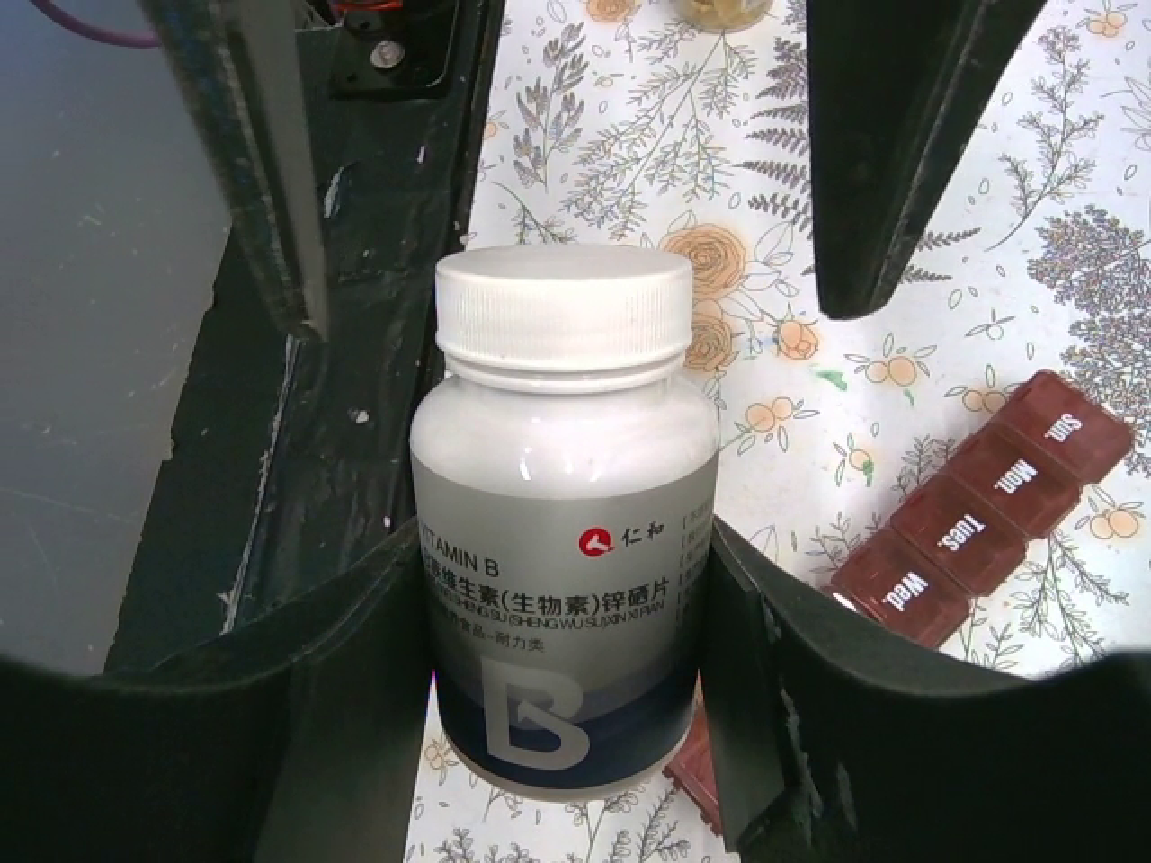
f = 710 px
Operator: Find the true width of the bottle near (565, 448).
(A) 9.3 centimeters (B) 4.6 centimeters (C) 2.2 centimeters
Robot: B
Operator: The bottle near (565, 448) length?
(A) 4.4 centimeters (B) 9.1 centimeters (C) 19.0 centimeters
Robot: B
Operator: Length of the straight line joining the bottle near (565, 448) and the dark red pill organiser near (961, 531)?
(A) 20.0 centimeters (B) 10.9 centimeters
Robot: A
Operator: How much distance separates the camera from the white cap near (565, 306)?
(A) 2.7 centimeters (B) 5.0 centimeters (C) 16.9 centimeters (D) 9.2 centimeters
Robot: D
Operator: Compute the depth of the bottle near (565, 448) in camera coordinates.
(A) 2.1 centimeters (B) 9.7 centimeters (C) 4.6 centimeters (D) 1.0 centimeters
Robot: B
